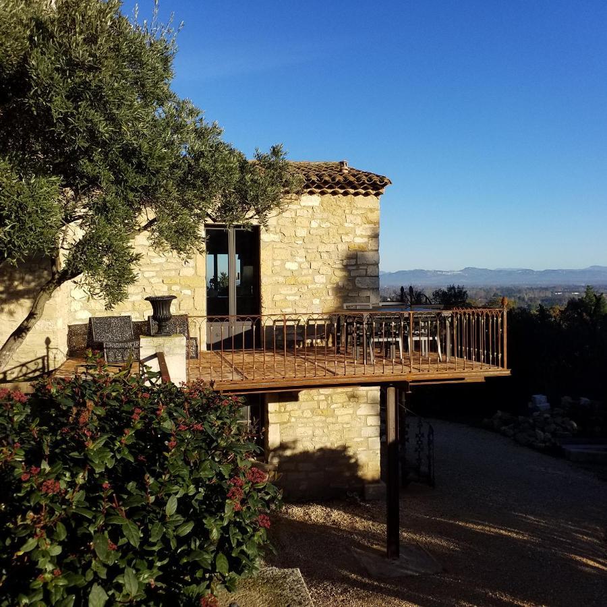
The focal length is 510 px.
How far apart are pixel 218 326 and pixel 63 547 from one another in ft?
23.5

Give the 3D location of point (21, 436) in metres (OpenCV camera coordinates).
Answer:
(-1.60, 0.75, 2.87)

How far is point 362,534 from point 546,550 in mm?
2863

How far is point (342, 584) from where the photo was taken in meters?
6.69

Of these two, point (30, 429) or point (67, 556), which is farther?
point (30, 429)

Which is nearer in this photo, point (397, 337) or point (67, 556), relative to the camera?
point (67, 556)

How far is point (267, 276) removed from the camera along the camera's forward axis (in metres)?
9.36

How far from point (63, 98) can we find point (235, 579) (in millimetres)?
4354

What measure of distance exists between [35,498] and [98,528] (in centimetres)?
32

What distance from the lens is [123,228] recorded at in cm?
548

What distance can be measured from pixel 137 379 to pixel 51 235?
1882mm

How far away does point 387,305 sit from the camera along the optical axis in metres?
10.3

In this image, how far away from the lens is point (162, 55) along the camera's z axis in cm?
619

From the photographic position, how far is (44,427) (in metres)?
3.02

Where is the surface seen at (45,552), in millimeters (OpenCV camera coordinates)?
(-1133, 1092, 2227)

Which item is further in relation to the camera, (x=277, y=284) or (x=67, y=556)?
(x=277, y=284)

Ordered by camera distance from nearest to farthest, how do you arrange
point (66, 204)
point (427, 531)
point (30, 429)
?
point (30, 429), point (66, 204), point (427, 531)

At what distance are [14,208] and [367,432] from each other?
7.03 m

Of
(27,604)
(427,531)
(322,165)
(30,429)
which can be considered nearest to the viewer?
(27,604)

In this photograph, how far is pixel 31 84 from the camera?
4.78 meters

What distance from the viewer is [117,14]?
18.7ft

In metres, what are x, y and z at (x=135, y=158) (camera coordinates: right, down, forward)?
(-1.86, -1.61, 5.60)

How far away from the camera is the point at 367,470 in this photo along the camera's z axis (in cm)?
945
